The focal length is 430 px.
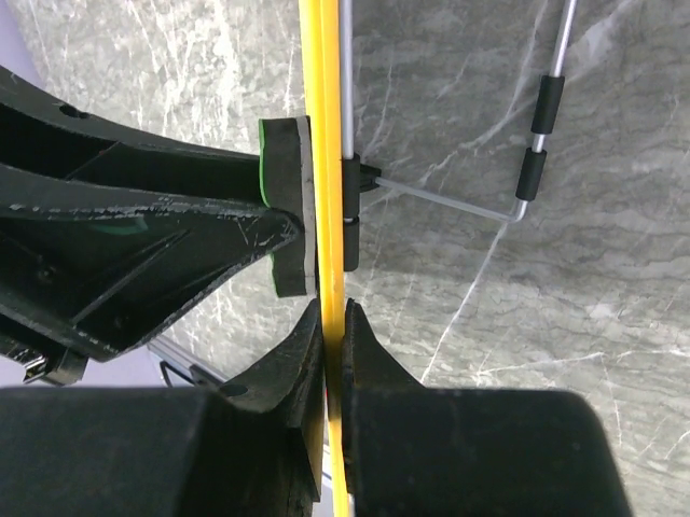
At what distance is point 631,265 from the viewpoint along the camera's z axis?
0.216m

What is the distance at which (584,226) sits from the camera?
222mm

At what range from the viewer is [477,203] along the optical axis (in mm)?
257

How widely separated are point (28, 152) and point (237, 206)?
7.2 centimetres

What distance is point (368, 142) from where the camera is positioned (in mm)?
288

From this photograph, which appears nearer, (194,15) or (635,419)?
(635,419)

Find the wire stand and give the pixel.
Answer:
(549, 105)

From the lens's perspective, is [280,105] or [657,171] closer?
[657,171]

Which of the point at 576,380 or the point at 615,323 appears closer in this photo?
the point at 615,323

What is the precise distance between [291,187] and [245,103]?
242mm

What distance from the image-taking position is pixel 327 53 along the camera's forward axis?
0.261ft

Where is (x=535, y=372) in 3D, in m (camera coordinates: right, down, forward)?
(0.122, 0.078, 0.283)

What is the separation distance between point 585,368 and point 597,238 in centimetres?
8.8

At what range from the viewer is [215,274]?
153mm

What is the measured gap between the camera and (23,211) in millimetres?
115

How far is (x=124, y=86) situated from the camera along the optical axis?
47.1 centimetres

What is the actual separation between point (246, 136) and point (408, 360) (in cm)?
24.0

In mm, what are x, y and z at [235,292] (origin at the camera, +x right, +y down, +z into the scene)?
(-144, 44, 516)
